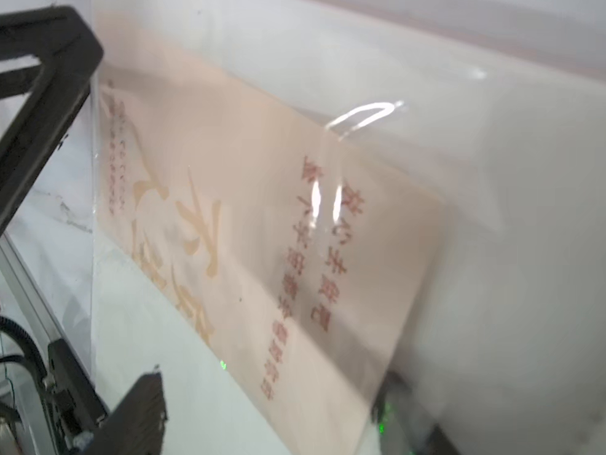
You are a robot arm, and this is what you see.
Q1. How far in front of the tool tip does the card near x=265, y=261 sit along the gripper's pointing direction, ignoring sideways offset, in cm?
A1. 2.8

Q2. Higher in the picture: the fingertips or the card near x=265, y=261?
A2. the card near x=265, y=261

